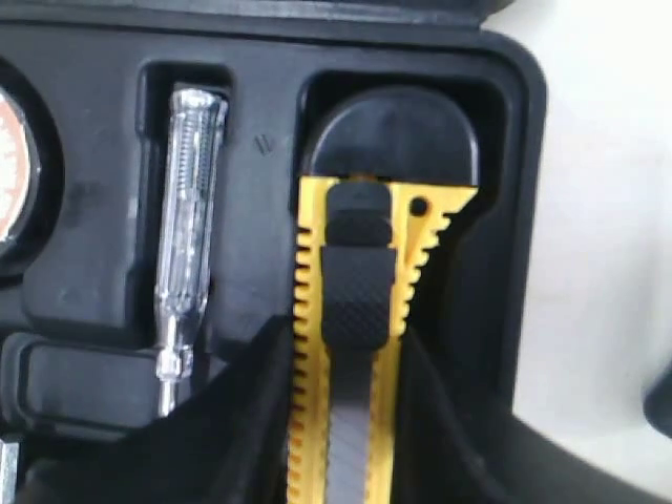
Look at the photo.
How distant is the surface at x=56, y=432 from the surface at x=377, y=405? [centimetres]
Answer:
Around 9.5 centimetres, point to point.
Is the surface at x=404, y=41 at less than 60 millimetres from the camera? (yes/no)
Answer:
No.
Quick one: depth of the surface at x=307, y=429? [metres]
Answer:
0.110 metres.
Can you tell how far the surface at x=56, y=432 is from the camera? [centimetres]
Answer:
Roughly 14.4 centimetres from the viewpoint.
